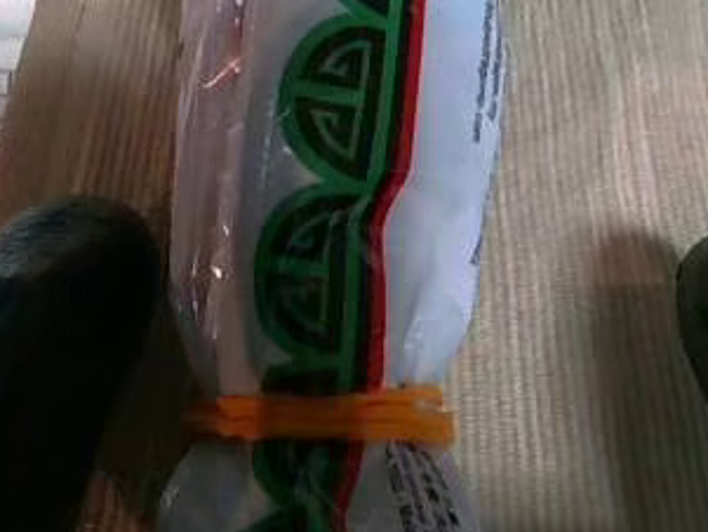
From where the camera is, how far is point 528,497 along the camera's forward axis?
105mm

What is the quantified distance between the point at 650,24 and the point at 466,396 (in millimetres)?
64

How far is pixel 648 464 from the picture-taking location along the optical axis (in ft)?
0.354

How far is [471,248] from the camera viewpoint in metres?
0.094

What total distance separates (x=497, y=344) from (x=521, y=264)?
1.1 centimetres

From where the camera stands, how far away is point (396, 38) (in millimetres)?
89

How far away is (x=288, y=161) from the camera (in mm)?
87

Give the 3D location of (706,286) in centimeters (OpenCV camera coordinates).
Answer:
(3.5, 0.2, 9.6)

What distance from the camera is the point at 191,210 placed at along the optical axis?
3.57 inches

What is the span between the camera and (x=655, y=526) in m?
0.105

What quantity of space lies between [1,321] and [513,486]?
5.8 cm

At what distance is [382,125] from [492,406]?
0.038 m

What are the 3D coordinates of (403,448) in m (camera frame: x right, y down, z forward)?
(0.004, 0.015, 0.084)

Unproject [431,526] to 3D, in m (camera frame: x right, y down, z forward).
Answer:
(0.006, 0.021, 0.081)

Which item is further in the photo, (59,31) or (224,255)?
(59,31)

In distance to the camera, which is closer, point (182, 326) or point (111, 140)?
point (182, 326)

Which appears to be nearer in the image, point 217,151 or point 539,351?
point 217,151

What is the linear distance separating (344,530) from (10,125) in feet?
0.257

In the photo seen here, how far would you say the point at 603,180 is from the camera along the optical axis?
124 mm

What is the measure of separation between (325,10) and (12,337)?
41 mm

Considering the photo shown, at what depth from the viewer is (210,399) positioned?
8.7 cm
